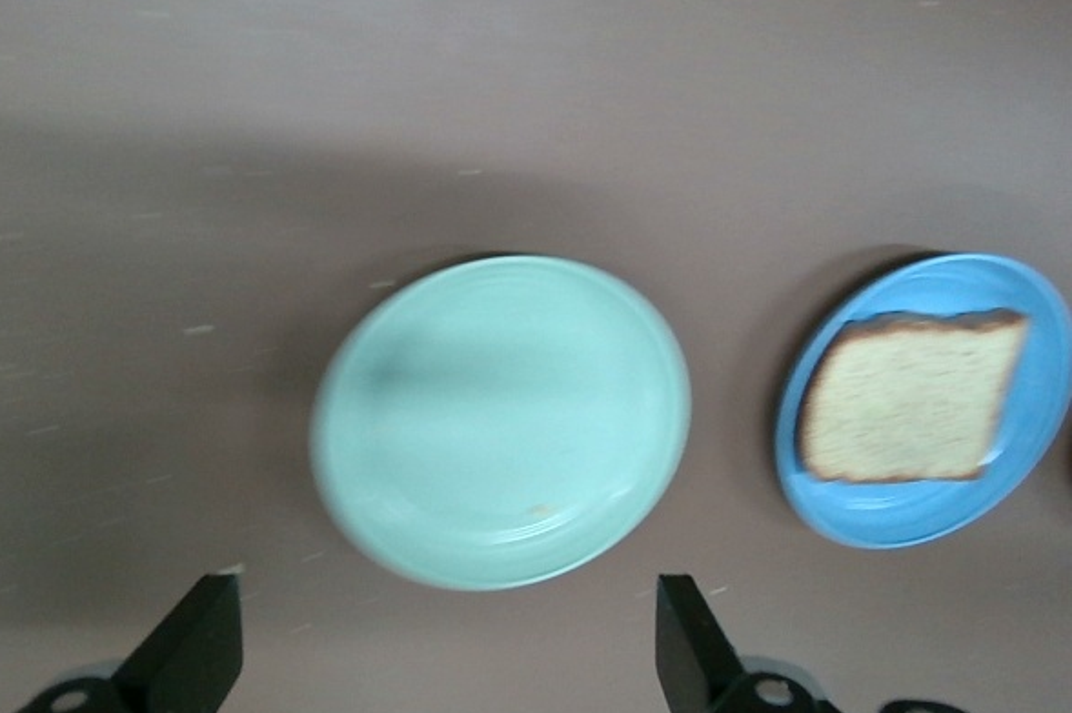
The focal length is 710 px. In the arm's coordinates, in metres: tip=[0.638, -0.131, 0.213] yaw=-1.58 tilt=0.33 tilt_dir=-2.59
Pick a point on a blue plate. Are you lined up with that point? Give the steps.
Blue plate: pixel (867, 515)
Going straight down, the gripper lands at: (400, 302)
Offset right in the image ≈ 0.296 m
Offset up in the image ≈ -0.175 m
Image right, in the arm's axes = (cos(yaw), sin(yaw)) = (cos(-1.58), sin(-1.58)) = (-0.009, -1.000)
Image up, in the arm's axes = (-sin(yaw), cos(yaw)) = (1.000, -0.009)
Move = offset right · image right + offset up · image up = 0.296 · (-0.009, -1.000) + (-0.175) · (1.000, -0.009) = (-0.178, -0.294) m
Goal = tip + move = (0.638, -0.131) + (-0.178, -0.294) = (0.460, -0.425) m
Length of the move = √((-0.178)² + (-0.294)²) = 0.344 m
Lined up (within 0.02 m)? 0.344 ≥ 0.02, so no
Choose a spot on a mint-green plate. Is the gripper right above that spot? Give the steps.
Mint-green plate: pixel (503, 413)
Going straight down, the gripper lands at: (400, 302)
Offset right in the image ≈ 0.054 m
Offset up in the image ≈ -0.074 m
Image right, in the arm's axes = (cos(yaw), sin(yaw)) = (cos(-1.58), sin(-1.58)) = (-0.009, -1.000)
Image up, in the arm's axes = (-sin(yaw), cos(yaw)) = (1.000, -0.009)
Move = offset right · image right + offset up · image up = 0.054 · (-0.009, -1.000) + (-0.074) · (1.000, -0.009) = (-0.074, -0.053) m
Goal = tip + move = (0.638, -0.131) + (-0.074, -0.053) = (0.564, -0.184) m
Length of the move = √((-0.074)² + (-0.053)²) = 0.091 m
Lined up (within 0.02 m)? 0.091 ≥ 0.02, so no
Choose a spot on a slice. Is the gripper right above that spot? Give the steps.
Slice: pixel (903, 397)
Going straight down, the gripper lands at: (400, 302)
Offset right in the image ≈ 0.301 m
Offset up in the image ≈ -0.085 m
Image right, in the arm's axes = (cos(yaw), sin(yaw)) = (cos(-1.58), sin(-1.58)) = (-0.009, -1.000)
Image up, in the arm's axes = (-sin(yaw), cos(yaw)) = (1.000, -0.009)
Move = offset right · image right + offset up · image up = 0.301 · (-0.009, -1.000) + (-0.085) · (1.000, -0.009) = (-0.088, -0.300) m
Goal = tip + move = (0.638, -0.131) + (-0.088, -0.300) = (0.550, -0.431) m
Length of the move = √((-0.088)² + (-0.300)²) = 0.313 m
Lined up (within 0.02 m)? 0.313 ≥ 0.02, so no
